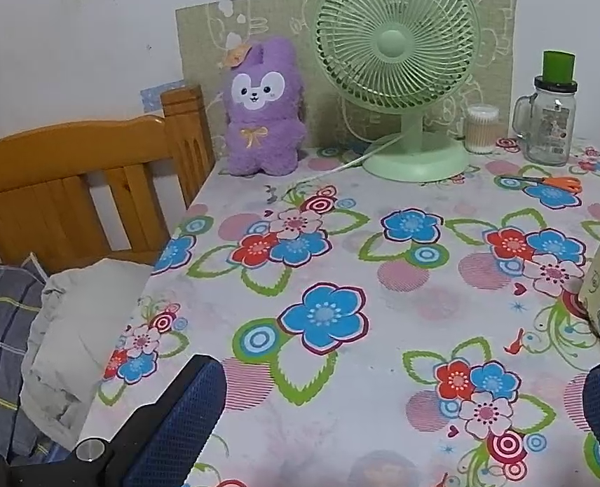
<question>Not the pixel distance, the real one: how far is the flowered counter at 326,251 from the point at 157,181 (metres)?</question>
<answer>0.485 metres.</answer>
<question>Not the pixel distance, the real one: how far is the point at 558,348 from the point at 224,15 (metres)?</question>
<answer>0.696 metres.</answer>
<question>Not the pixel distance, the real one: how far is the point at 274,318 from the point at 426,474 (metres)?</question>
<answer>0.209 metres.</answer>
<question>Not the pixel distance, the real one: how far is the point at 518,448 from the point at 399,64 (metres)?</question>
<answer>0.438 metres.</answer>
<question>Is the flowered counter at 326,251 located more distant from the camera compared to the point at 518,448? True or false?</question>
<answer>True.</answer>
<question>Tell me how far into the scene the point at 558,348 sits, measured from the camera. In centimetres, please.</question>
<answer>31.3 centimetres.</answer>
